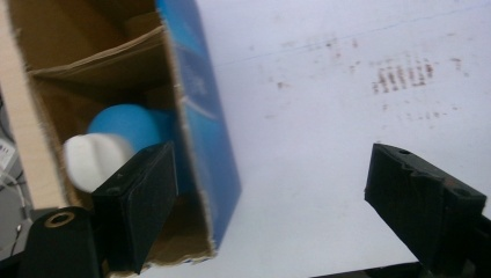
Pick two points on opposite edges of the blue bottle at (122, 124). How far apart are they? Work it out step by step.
Physical size ~ 5.1 cm
Endpoints: (95, 118), (172, 136)
Apparent size = sqrt((172 - 95)**2 + (136 - 118)**2) = 79 px
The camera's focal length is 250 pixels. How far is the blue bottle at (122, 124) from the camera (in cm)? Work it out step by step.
Depth = focal length * physical size / apparent size = 250 * 5.1 / 79 = 16.1 cm
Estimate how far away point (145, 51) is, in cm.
17.8
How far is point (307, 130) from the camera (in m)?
0.318
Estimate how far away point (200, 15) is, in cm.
31.3
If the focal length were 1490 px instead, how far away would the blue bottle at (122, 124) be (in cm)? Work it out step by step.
Depth = focal length * physical size / apparent size = 1490 * 5.1 / 79 = 96.2 cm
